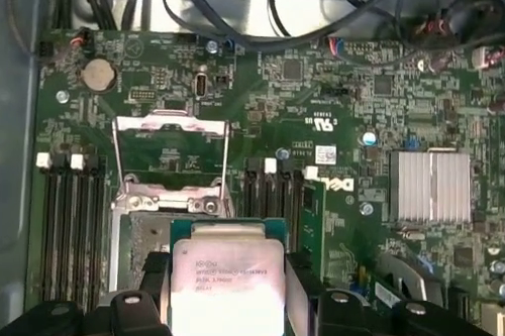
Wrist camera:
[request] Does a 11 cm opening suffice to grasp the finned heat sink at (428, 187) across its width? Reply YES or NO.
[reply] YES
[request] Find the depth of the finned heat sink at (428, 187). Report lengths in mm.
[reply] I'd estimate 240 mm.
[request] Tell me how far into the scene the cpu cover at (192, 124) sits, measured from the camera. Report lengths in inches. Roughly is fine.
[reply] Roughly 9 in.
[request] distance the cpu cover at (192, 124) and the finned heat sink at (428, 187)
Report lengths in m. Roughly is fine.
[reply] The distance is about 0.15 m.
